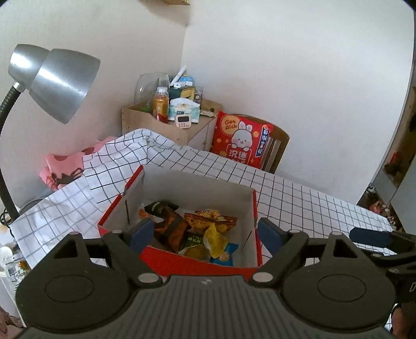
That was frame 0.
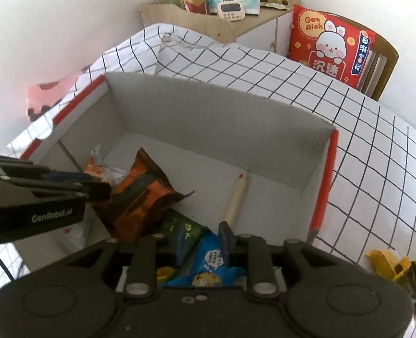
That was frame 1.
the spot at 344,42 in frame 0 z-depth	0.764 m.
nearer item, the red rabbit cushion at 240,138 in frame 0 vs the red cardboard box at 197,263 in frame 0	The red cardboard box.
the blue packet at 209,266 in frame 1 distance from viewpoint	0.173 m.
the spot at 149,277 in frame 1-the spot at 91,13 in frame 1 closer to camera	The spot at 149,277 in frame 1.
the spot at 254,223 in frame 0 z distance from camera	0.368 m.
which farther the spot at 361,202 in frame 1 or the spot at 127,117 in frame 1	The spot at 127,117 in frame 1.
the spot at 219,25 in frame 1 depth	0.448 m.
